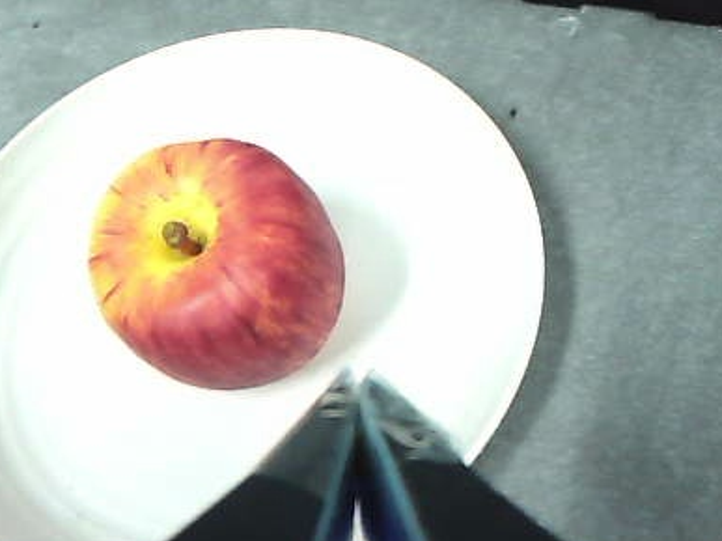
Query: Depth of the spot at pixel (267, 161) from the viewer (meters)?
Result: 0.228 m
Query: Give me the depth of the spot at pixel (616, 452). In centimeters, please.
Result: 24.4 cm
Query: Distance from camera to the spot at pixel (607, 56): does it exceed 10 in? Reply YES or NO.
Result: YES
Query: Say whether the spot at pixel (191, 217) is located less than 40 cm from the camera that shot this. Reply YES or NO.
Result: YES
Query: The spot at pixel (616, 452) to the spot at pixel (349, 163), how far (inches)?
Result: 5.3 in
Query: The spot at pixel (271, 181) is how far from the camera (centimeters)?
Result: 22.3 cm
